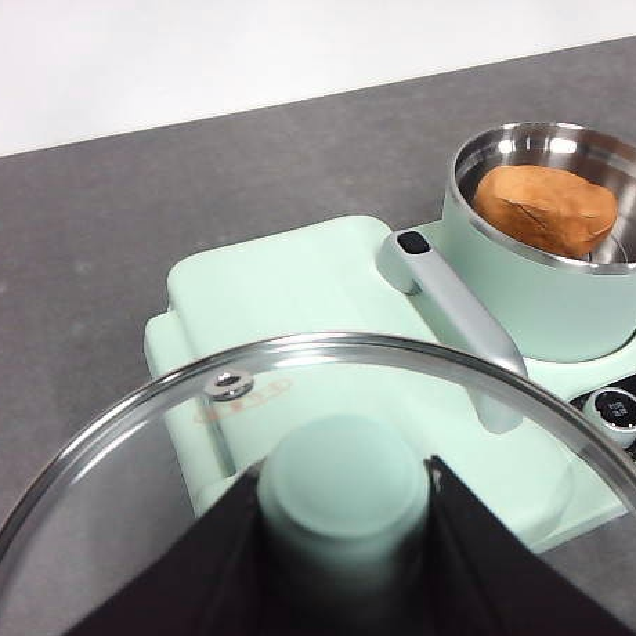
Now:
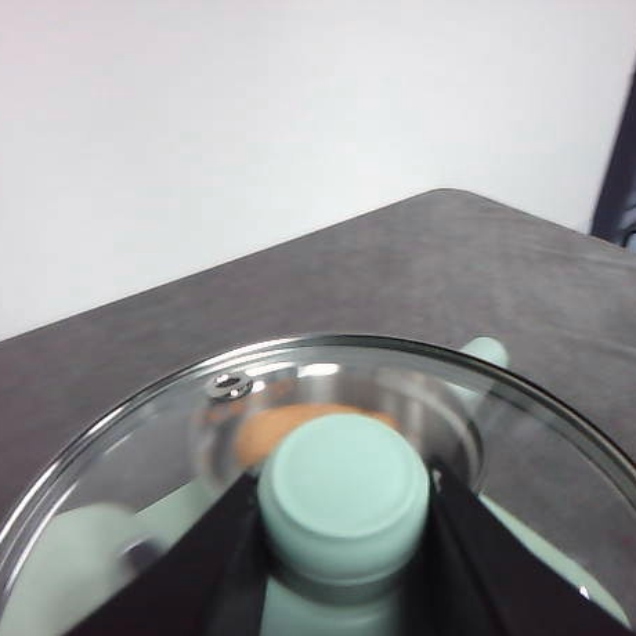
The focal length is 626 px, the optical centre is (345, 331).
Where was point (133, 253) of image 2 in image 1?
[385, 45]
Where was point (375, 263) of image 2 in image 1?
[608, 91]
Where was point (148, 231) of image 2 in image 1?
[402, 25]
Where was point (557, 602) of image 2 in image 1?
on the gripper
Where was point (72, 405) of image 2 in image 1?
[326, 166]
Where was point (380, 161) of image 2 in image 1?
out of view
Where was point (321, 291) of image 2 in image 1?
[549, 108]
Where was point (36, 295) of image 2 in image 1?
[303, 70]
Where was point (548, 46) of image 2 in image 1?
out of view
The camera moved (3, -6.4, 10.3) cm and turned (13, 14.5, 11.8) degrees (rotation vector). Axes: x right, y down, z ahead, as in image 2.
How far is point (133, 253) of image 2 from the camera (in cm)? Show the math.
Same point in image 1: (385, 45)
Lens distortion: small
Without the rotation = (385, 45) rotated by (-13, -14.5, -11.8) degrees = (185, 212)
Shift in x = 185 − 133 = 52 px
Pixels from centre = 185 − 345 = -160 px
Depth = (focal length × move right − pixels from centre × move ahead) ÷ shift = (626 × 3 − (-160) × 10.3) ÷ 52 = (1878 − (-1648)) ÷ 52 = 3526 ÷ 52 = 67.8 cm
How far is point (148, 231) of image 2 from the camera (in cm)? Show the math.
Same point in image 1: (402, 25)
Lens distortion: small
Without the rotation = (402, 25) rotated by (-13, -14.5, -11.8) degrees = (198, 193)
Shift in x = 198 − 148 = 50 px
Pixels from centre = 198 − 345 = -147 px
Depth = (focal length × move right − pixels from centre × move ahead) ÷ shift = (626 × 3 − (-147) × 10.3) ÷ 50 = (1878 − (-1514.1)) ÷ 50 = 3392.1 ÷ 50 = 67.8 cm
